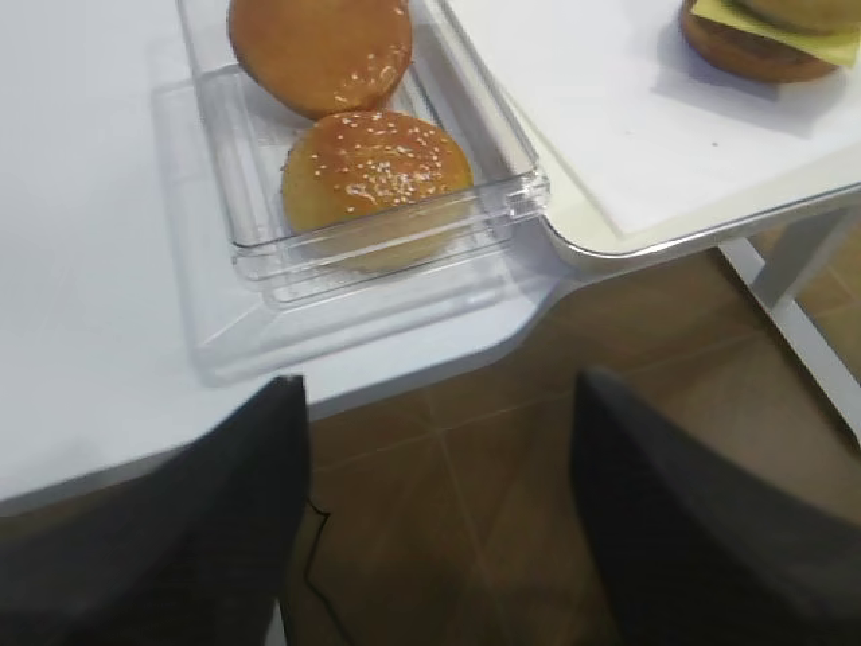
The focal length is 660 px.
[request] Robot self-check: advance 40 centimetres in gripper direction; still short of the smooth seedless bun @ (740, 53)?
[reply] Nope
[request] Left or right: where is the duller seeded bun @ (330, 57) relative to the jaws? Reply in plain English.
[reply] Horizontally, the duller seeded bun @ (330, 57) is offset from the gripper to the left.
[request] How big is the sideways gap from the hand to the smooth seedless bun @ (740, 53), and which way? (Unit: centimeters) Reply in plain English.
[reply] Taken left-right from the claw, the smooth seedless bun @ (740, 53) is located 16.9 centimetres right.
